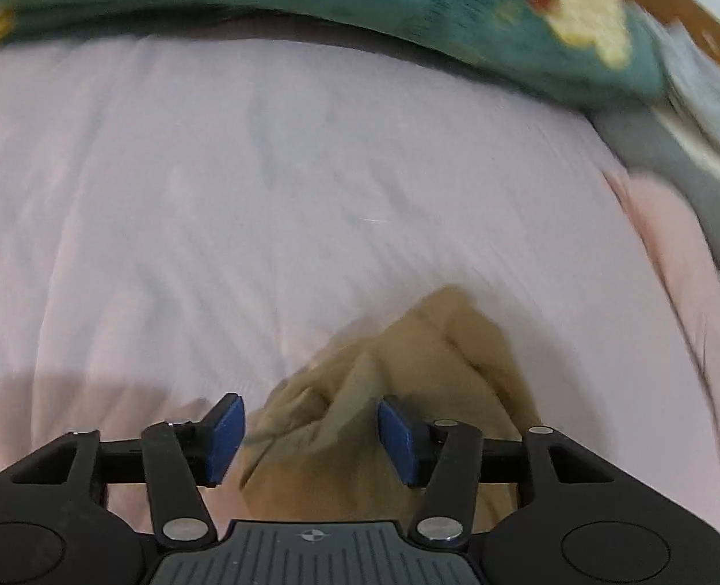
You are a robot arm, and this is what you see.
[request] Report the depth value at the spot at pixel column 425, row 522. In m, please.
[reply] The camera is 0.064 metres from the spot at pixel column 425, row 522.
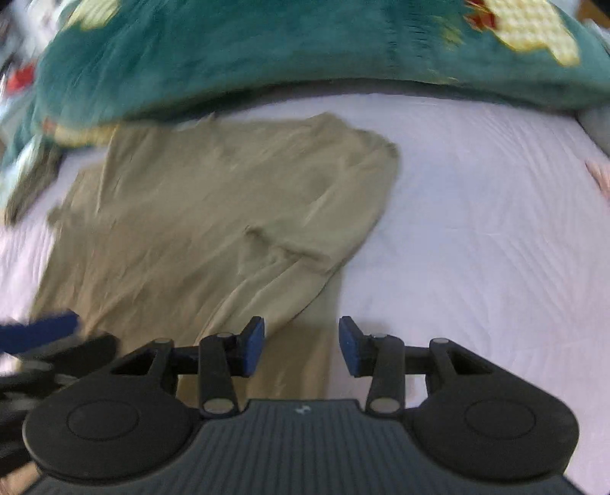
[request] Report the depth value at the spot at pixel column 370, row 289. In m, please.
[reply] The camera is 0.224 metres from the spot at pixel column 370, row 289.
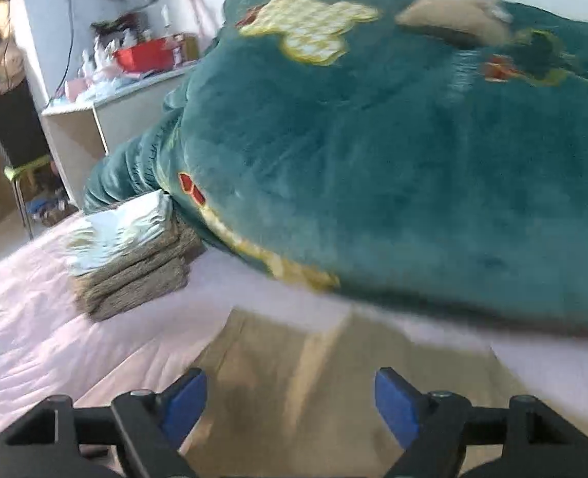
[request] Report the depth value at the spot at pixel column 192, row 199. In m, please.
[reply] The camera is 0.492 metres from the spot at pixel column 192, row 199.
